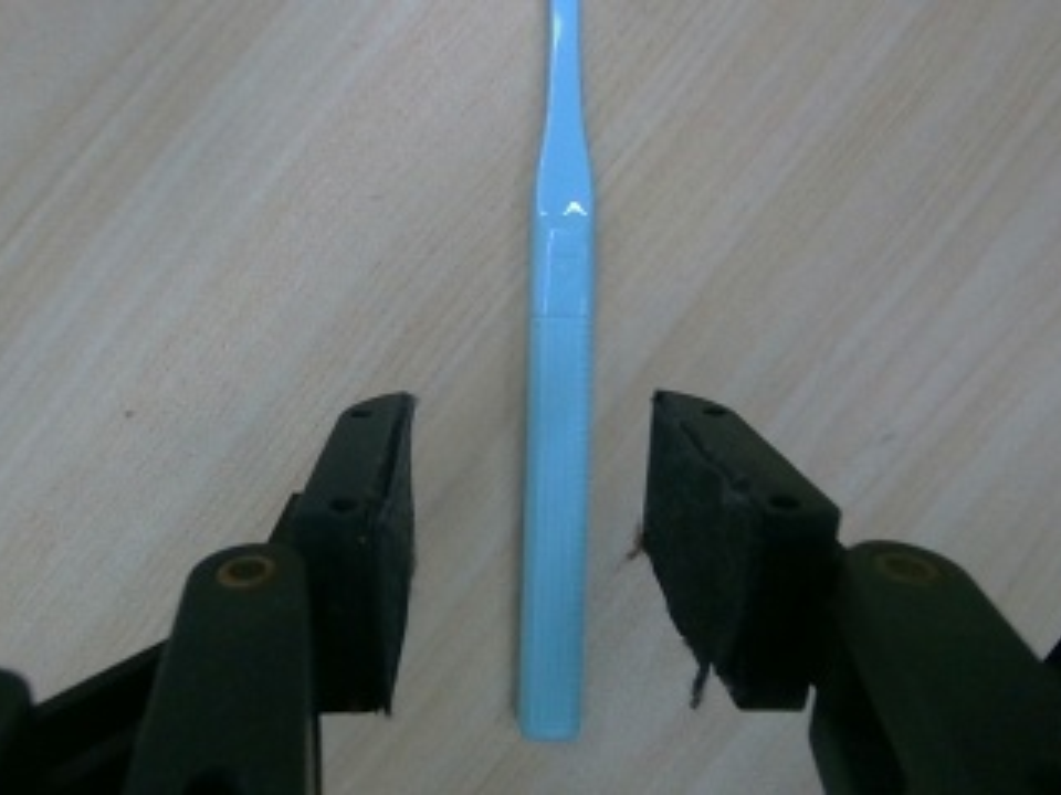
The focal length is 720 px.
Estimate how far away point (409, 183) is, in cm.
14.5
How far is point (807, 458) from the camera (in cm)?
15.1
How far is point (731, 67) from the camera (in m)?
0.148
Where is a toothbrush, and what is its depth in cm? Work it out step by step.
Pixel: (565, 273)
Edges: (527, 370), (587, 371)
Size in the image = sqrt((587 - 527)**2 + (371 - 370)**2) = 60 px
True size ~ 1.2 cm
Depth = focal length * true size / size in the image = 720 * 1.2 / 60 = 14.4 cm
